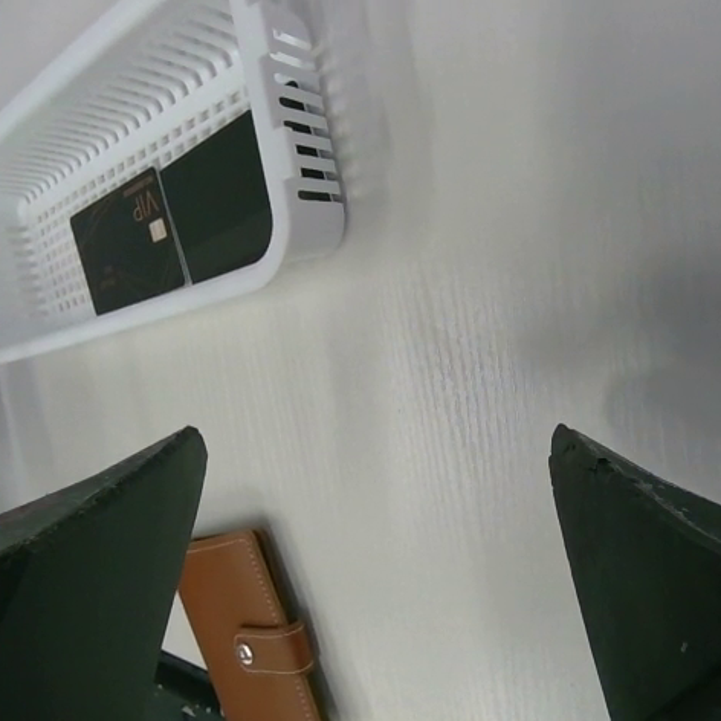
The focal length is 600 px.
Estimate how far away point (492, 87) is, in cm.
17.0
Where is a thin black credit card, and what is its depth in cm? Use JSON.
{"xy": [122, 232], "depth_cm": 28.5}
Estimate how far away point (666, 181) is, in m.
0.147
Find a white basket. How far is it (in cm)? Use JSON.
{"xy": [176, 60], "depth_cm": 22.8}
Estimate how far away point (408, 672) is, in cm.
23.1
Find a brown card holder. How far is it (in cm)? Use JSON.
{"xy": [258, 656], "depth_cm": 26.0}
